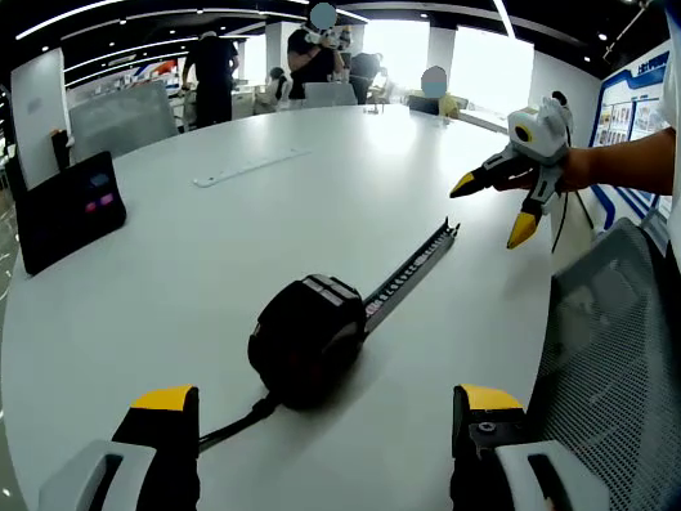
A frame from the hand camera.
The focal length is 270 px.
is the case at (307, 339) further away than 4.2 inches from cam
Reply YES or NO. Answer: YES
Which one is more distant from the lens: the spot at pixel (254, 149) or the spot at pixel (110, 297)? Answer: the spot at pixel (254, 149)
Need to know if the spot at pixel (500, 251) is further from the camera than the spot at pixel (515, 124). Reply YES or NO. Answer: YES
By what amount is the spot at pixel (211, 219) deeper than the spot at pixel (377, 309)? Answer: about 5.2 inches
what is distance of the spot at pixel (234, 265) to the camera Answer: about 12.0 inches
